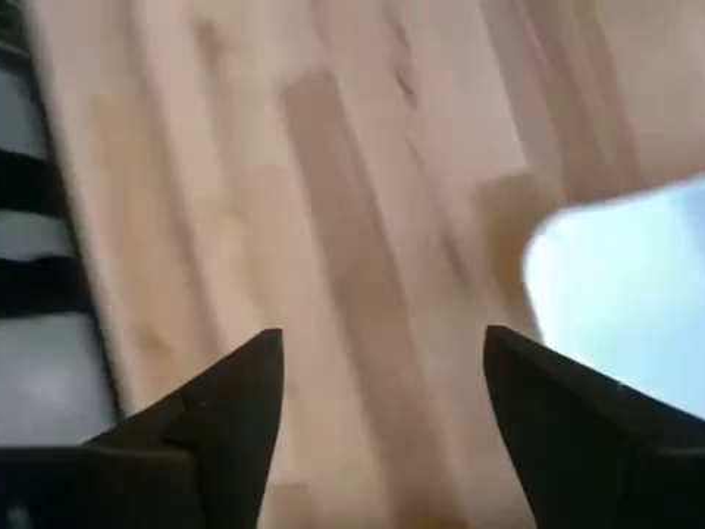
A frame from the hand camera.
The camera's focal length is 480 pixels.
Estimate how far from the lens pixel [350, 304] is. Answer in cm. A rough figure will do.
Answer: 31 centimeters.
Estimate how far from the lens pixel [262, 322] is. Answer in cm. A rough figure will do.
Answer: 33 centimeters.
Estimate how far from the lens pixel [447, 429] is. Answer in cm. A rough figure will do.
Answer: 29 centimeters.
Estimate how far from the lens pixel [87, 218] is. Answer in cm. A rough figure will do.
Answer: 37 centimeters.
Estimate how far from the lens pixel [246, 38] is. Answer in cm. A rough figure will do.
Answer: 31 centimeters.
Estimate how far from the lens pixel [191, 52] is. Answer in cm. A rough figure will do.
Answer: 33 centimeters.
